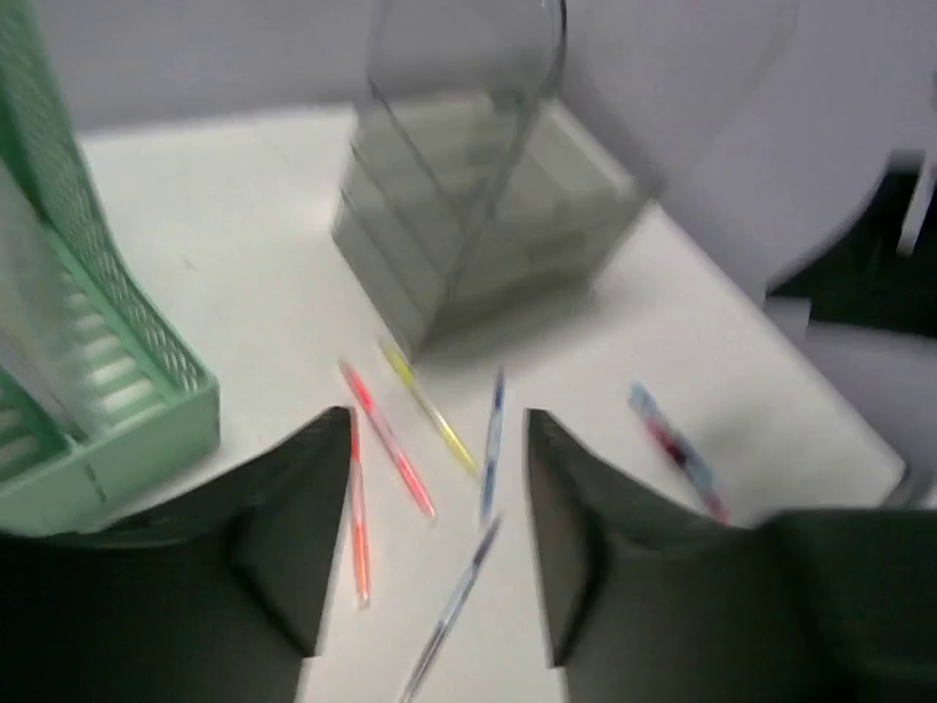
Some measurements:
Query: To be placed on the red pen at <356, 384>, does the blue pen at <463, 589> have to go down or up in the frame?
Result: Up.
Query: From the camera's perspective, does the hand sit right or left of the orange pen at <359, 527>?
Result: Right.
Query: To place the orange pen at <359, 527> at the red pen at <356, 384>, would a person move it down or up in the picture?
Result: Up.
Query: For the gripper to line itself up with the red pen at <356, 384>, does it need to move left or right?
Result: Left.
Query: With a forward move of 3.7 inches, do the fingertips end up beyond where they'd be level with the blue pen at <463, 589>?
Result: Yes.
